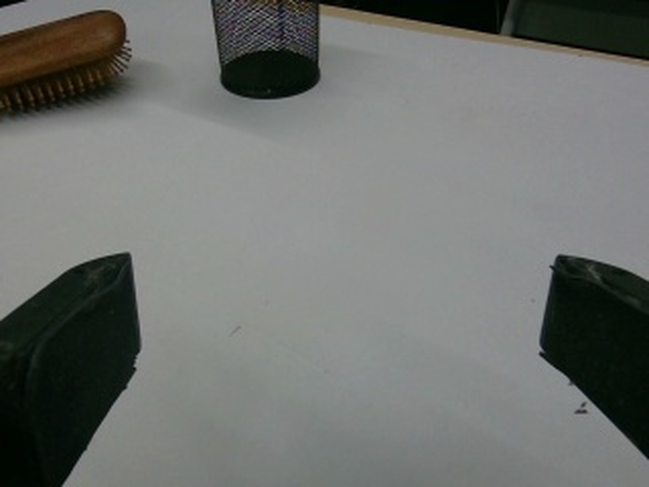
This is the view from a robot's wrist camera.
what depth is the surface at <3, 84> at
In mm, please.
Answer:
Depth: 294 mm.
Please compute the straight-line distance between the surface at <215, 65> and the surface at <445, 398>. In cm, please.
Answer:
It's about 33.4 cm.
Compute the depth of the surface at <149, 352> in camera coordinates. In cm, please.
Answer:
Looks like 17.6 cm.
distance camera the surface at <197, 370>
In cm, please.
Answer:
Depth: 17.2 cm.
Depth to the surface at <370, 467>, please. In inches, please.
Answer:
Around 5.8 in.
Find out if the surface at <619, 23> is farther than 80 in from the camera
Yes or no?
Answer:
No
